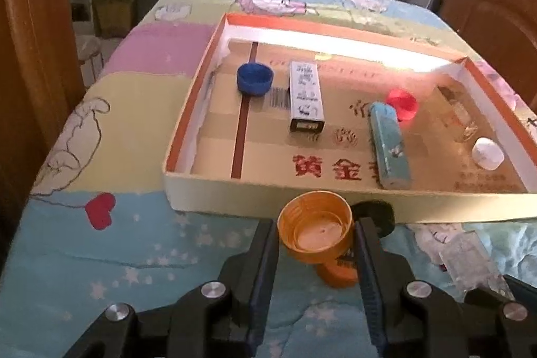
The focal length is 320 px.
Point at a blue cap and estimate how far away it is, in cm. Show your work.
Pixel: (255, 77)
Edge pixels: (236, 79), (272, 79)
Apparent span = 272 - 236 = 36 px
Real span ≈ 3.0 cm
Distance from the camera = focal length · real span / apparent span = 320 · 3.0 / 36 = 26.7 cm
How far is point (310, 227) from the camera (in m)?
0.13
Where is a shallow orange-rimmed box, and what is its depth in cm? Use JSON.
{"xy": [231, 181], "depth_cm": 15.6}
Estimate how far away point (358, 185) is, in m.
0.21
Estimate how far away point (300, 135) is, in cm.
23.9
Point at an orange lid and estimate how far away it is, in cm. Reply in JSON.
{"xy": [316, 224], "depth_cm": 12.8}
